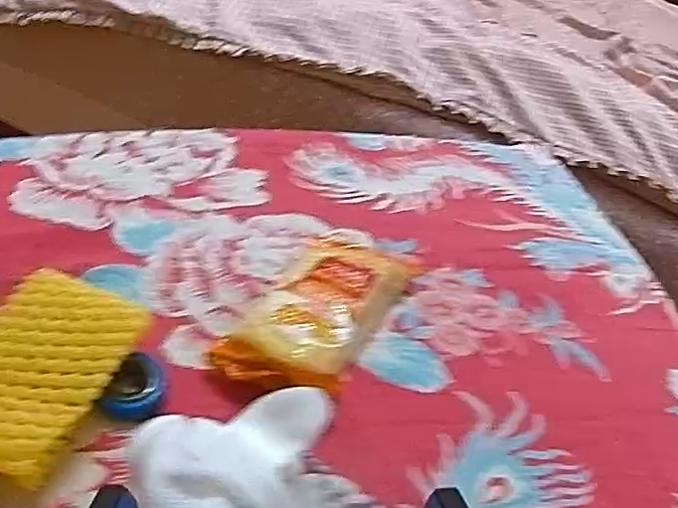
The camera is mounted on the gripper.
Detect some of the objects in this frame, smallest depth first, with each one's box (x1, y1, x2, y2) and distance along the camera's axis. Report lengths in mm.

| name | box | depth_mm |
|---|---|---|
| blue tape roll | [96, 353, 167, 423] | 213 |
| orange snack packet | [208, 239, 415, 393] | 230 |

